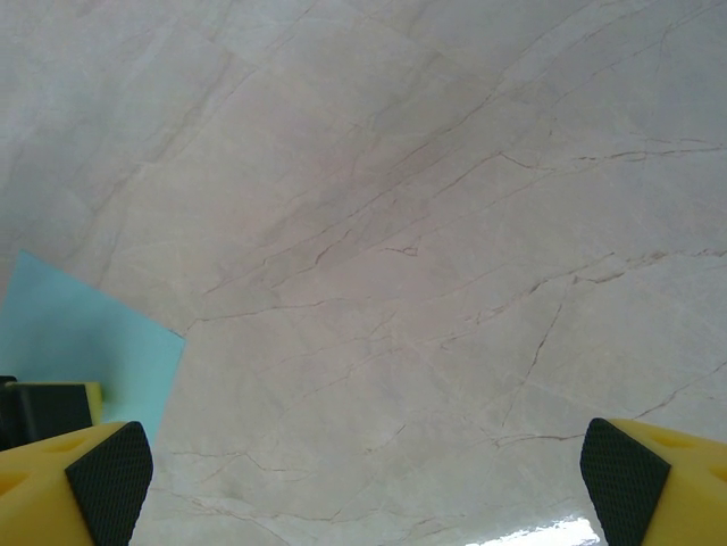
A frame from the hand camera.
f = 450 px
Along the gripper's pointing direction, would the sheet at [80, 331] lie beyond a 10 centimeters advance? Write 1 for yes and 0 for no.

1

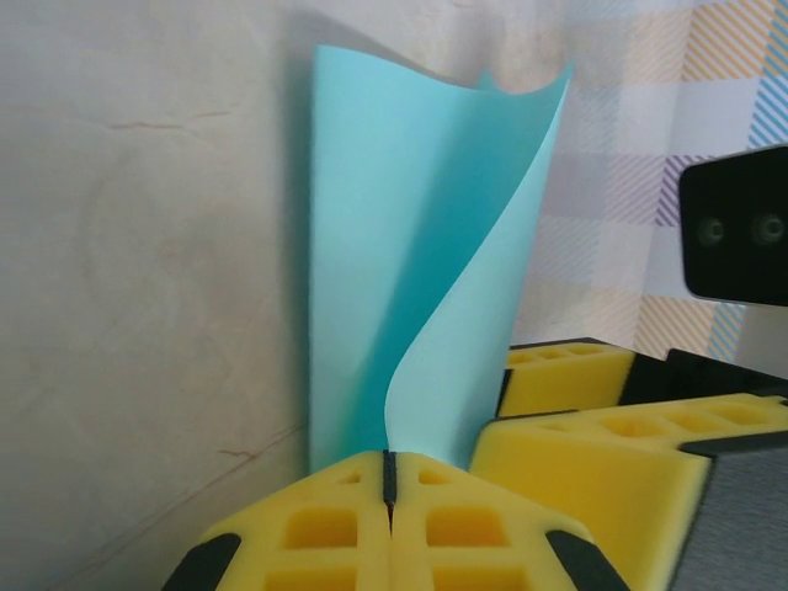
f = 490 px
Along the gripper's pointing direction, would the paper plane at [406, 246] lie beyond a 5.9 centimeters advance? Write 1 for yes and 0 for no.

0

